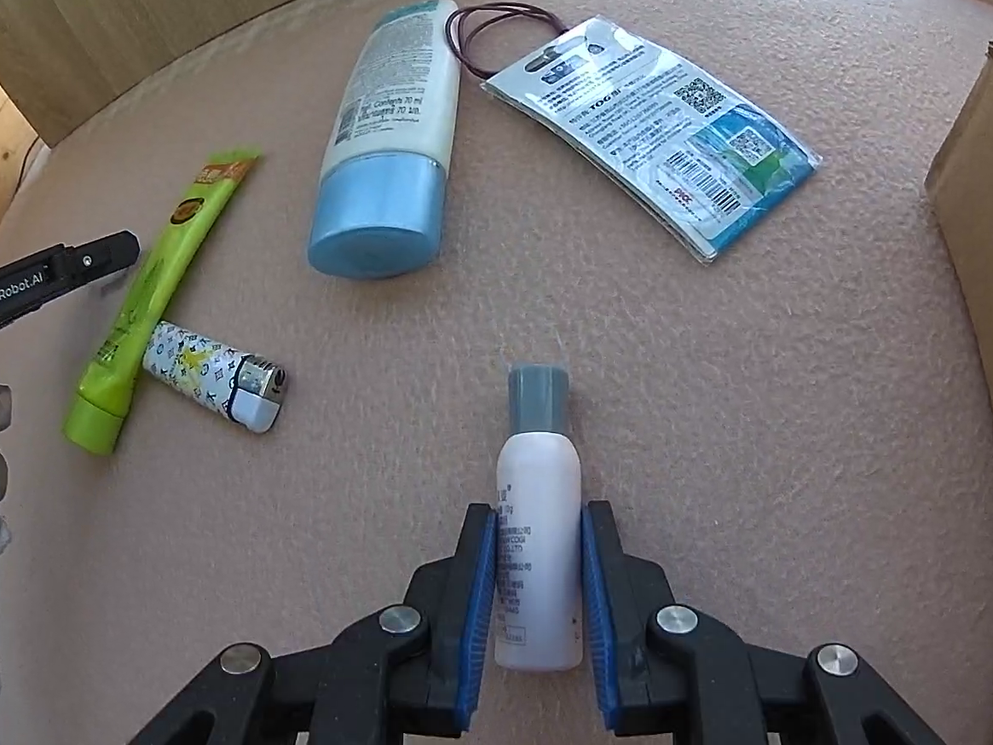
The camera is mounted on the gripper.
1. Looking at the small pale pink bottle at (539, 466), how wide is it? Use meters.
0.018 meters
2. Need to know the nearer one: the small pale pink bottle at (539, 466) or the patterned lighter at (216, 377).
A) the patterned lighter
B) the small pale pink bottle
B) the small pale pink bottle
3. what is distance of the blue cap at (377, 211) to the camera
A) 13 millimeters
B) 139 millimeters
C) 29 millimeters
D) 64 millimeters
B) 139 millimeters
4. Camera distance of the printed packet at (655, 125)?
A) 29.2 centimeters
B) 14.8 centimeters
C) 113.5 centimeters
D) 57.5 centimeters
B) 14.8 centimeters
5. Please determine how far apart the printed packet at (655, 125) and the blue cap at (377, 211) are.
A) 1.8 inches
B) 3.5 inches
B) 3.5 inches
